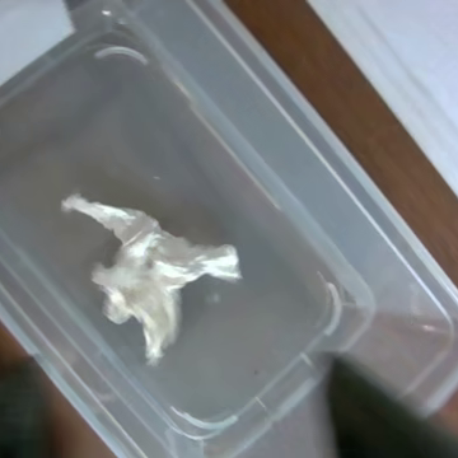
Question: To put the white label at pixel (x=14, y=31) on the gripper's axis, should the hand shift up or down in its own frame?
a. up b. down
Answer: a.

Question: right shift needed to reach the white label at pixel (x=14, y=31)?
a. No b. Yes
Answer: a.

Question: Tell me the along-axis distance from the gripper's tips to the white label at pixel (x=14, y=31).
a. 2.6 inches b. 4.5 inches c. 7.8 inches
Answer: c.

